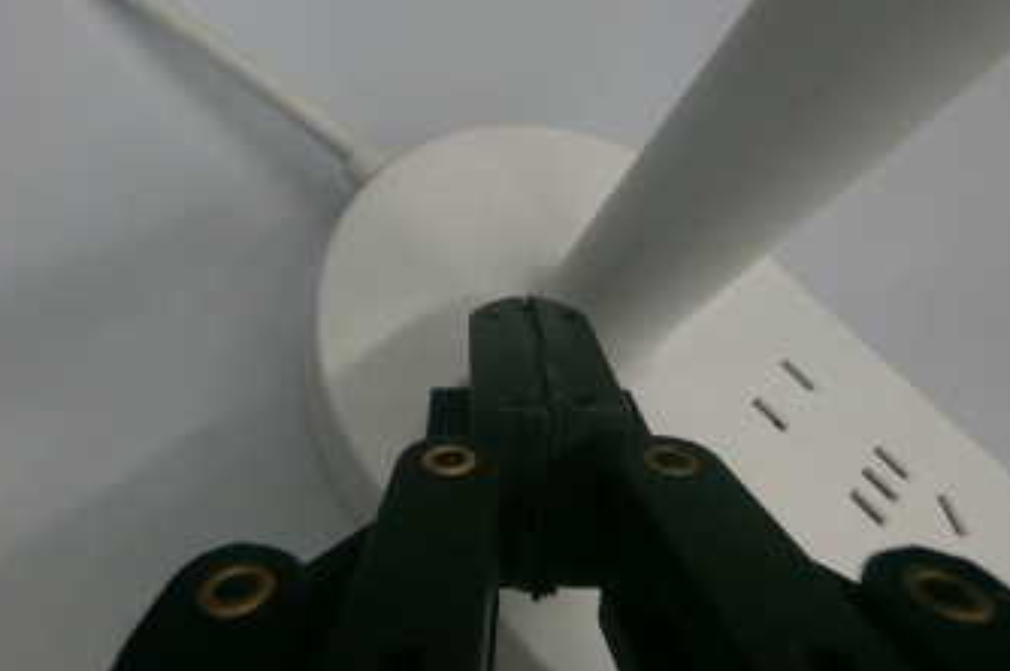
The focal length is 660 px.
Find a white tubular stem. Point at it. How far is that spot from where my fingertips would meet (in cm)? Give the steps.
Where the fingertips would meet: pixel (522, 352), depth ≈ 11.2 cm
White tubular stem: pixel (869, 31), depth ≈ 5.9 cm
Ahead = object depth - fingertip depth = 5.9 - 11.2 = -5.3 cm
Right of the fingertips ≈ 2.6 cm
Down from the fingertips ≈ -3.2 cm
Total distance = sqrt(ahead^2 + right^2 + down^2) = sqrt((-5.3)^2 + 2.6^2 + (-3.2)^2) = 6.7 cm
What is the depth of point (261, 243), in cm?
14.9
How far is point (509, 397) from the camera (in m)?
0.077
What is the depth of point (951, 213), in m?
0.221
